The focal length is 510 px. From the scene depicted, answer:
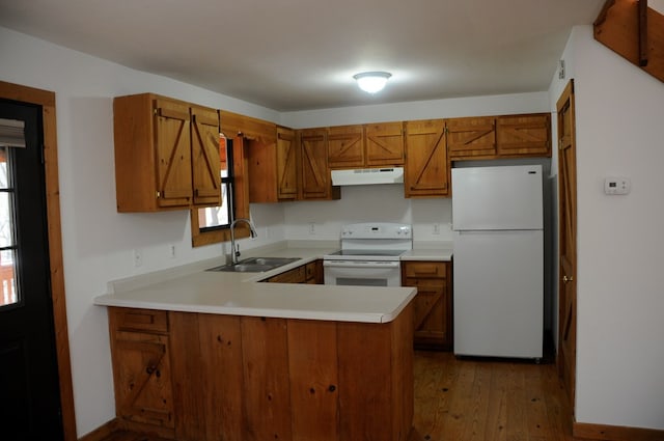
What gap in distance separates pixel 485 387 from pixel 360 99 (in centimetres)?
289

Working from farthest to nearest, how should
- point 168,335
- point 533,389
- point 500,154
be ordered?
point 500,154 > point 533,389 > point 168,335

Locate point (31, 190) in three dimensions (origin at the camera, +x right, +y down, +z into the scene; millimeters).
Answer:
(-1643, -165, 2803)

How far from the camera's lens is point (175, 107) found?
3.39 metres

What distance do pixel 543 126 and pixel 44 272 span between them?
4.19 meters

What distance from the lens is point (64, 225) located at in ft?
9.83

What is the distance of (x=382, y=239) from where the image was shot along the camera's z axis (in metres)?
5.55

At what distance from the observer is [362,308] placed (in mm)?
2707

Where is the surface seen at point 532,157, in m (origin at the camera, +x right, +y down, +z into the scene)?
(1.91, -0.60, 4.87)

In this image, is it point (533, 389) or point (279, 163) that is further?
point (279, 163)

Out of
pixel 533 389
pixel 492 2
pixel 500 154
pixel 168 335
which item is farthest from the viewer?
pixel 500 154

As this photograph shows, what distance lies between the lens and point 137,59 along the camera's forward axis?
11.0 ft

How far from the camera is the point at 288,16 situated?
8.69 ft

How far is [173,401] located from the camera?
316 cm

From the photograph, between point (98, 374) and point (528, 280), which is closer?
point (98, 374)

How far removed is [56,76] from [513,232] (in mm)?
3604

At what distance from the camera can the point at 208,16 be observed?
8.56 feet

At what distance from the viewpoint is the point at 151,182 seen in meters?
3.22

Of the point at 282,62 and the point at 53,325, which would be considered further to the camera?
the point at 282,62

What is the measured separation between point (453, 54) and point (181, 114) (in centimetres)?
189

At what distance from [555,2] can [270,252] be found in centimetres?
363

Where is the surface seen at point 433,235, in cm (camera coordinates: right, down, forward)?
(106, 15, 538)

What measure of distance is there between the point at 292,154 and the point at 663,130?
338 centimetres
